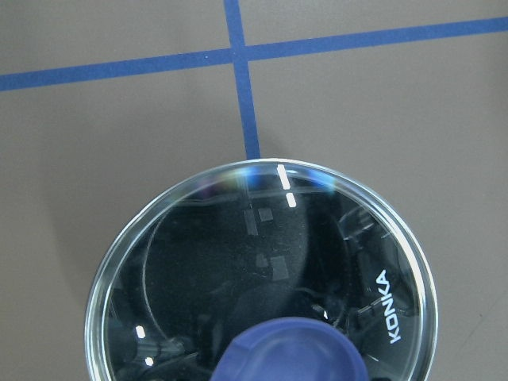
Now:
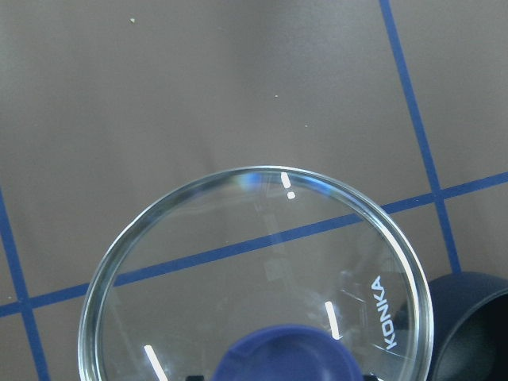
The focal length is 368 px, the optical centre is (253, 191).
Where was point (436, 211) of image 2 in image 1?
[235, 77]
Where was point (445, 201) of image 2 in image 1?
[249, 64]
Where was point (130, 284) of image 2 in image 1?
out of view
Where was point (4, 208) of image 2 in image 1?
out of view
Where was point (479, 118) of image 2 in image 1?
out of view
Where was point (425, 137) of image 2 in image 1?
out of view
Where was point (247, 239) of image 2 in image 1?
out of view
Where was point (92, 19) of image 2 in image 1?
out of view
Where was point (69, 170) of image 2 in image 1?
out of view
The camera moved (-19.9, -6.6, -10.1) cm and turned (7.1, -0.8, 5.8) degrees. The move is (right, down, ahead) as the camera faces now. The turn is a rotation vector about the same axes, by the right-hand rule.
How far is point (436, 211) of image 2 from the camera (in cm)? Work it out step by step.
In image 1: (235, 77)
Lens distortion: small
With the camera's turn undone = (235, 77) rotated by (-7.1, 0.8, -5.8) degrees = (232, 127)
Disparity in x = 232 - 436 = -204 px
Pixels from centre = 232 - 253 = -21 px
Depth = (focal length × move right - pixels from centre × move ahead) / disparity = (368 × (-19.9) - (-21) × (-10.1)) / (-204) = (-7323.2 - 212.1) / (-204) = -7535.3 / (-204) = 36.9 cm
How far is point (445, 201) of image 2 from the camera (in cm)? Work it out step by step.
In image 1: (249, 64)
Lens distortion: small
With the camera's turn undone = (249, 64) rotated by (-7.1, 0.8, -5.8) degrees = (244, 114)
Disparity in x = 244 - 445 = -201 px
Pixels from centre = 244 - 253 = -9 px
Depth = (focal length × move right - pixels from centre × move ahead) / disparity = (368 × (-19.9) - (-9) × (-10.1)) / (-201) = (-7323.2 - 90.9) / (-201) = -7414.1 / (-201) = 36.9 cm
